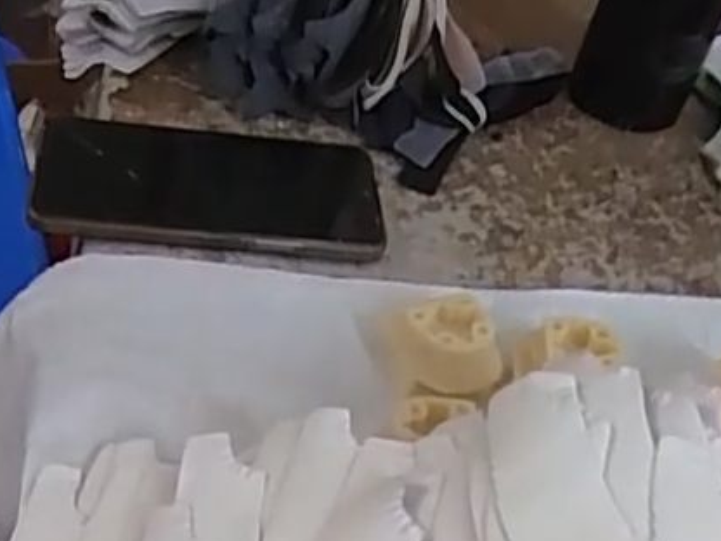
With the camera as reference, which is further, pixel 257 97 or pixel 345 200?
pixel 257 97

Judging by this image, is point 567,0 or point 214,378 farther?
point 567,0

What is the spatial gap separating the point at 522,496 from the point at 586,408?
1.40 inches

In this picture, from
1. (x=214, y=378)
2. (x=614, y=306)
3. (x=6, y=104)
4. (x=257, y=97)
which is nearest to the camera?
(x=214, y=378)

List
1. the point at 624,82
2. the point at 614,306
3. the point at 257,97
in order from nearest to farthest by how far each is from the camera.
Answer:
the point at 614,306, the point at 257,97, the point at 624,82

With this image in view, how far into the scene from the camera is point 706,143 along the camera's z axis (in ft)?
2.013

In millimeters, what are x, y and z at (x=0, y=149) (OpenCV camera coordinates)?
(-267, -89, 747)

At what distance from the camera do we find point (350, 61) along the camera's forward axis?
21.02 inches

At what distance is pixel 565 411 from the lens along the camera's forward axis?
0.320 m

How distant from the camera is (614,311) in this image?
490 millimetres

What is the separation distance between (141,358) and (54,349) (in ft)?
0.113

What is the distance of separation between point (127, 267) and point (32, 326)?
0.051m

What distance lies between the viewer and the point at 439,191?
21.03 inches

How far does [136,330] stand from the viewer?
0.418 meters

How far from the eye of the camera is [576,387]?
0.325 metres

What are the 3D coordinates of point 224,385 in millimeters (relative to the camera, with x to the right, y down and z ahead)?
(-53, 45, 411)

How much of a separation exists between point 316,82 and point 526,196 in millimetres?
122

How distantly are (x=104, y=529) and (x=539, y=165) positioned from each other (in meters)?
0.321

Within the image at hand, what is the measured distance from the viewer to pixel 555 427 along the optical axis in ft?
1.041

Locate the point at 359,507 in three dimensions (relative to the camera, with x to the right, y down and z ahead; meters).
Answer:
(-0.001, 0.069, 0.316)

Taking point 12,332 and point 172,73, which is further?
point 172,73

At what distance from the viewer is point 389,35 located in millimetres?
552

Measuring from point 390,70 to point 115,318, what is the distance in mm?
210
